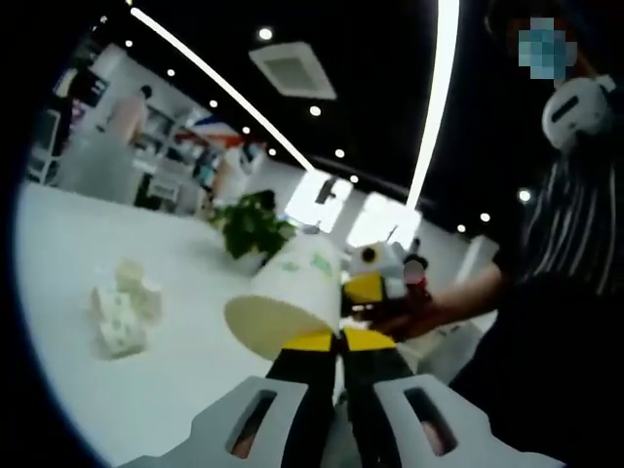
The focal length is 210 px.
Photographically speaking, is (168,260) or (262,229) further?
(262,229)

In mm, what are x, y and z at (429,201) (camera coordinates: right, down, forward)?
(2219, -893, 4416)

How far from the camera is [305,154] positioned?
16.517 ft

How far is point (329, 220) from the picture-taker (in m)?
5.62

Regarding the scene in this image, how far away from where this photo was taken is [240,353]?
373 mm

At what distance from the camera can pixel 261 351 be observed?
0.11 metres

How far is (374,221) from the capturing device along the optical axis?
17.474ft

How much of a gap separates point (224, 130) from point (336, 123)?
321.6 cm

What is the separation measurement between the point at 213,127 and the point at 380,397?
578.8 cm

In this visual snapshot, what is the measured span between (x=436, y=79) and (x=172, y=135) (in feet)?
16.31

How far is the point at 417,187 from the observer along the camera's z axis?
4.03 m

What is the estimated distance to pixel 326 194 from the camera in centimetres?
231.5

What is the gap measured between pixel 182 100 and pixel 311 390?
551.8cm

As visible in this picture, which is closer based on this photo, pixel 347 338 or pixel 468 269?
pixel 347 338

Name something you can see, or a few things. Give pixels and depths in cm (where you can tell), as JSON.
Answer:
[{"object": "white table", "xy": [146, 390]}, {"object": "white paper cup", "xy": [288, 292], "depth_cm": 9.7}, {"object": "potted green plant", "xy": [252, 229], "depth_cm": 72.9}]

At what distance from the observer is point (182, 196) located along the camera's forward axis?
211.6 centimetres

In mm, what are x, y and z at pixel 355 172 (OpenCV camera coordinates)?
(522, -1653, 4875)

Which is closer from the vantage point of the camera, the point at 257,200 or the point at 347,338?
the point at 347,338
